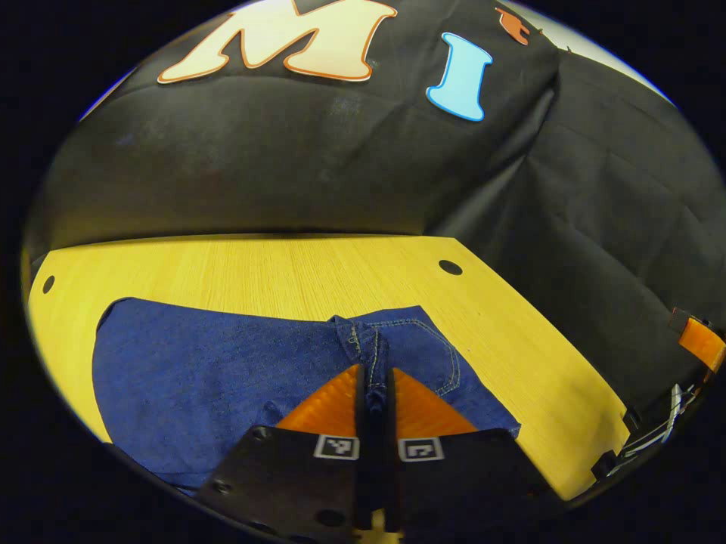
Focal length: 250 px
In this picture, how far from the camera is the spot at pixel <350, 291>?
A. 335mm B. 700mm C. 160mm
A
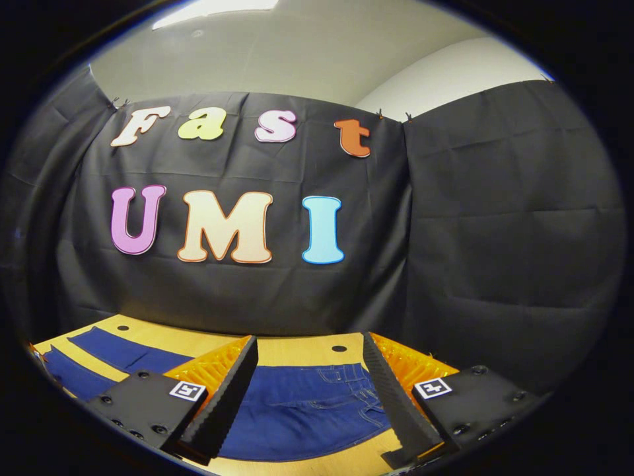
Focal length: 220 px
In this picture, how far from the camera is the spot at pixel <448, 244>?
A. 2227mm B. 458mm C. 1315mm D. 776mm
D
